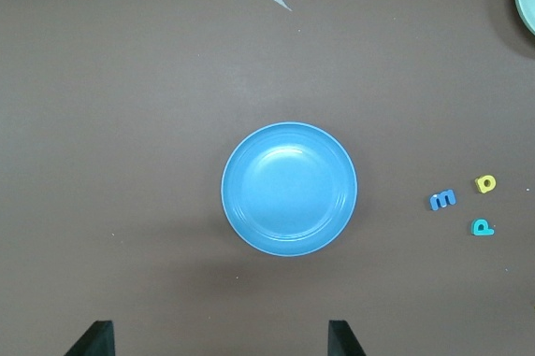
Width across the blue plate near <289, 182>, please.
19.5 centimeters
